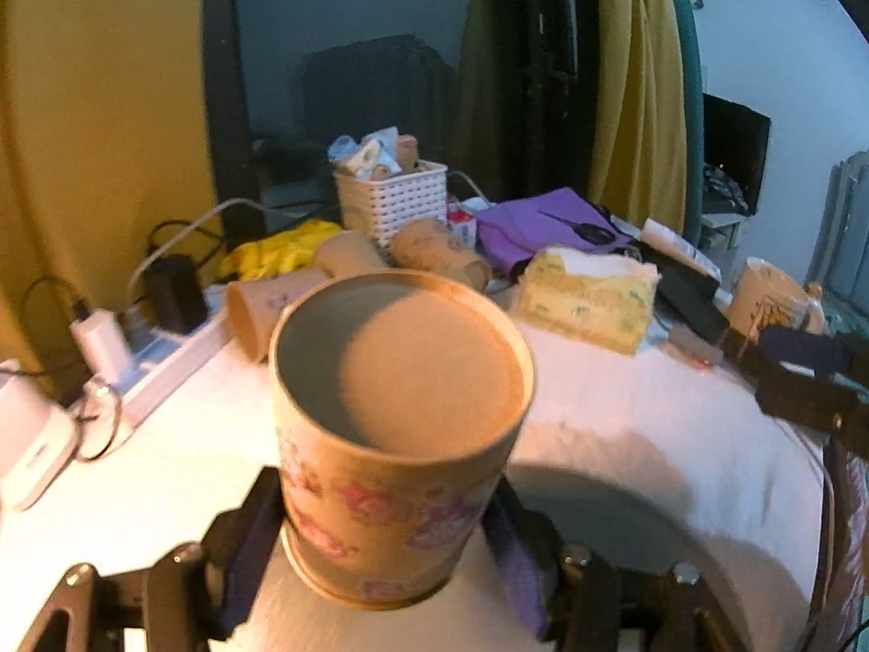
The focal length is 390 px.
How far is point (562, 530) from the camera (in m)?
0.195
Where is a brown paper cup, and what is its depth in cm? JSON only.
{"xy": [350, 253], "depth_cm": 35.5}
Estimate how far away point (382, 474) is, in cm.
6.8
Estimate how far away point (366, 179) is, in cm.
36.7
